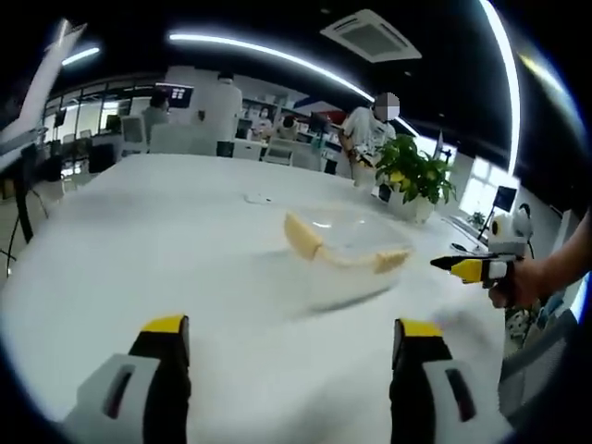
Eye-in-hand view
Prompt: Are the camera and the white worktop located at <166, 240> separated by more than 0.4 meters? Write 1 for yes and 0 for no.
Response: 0

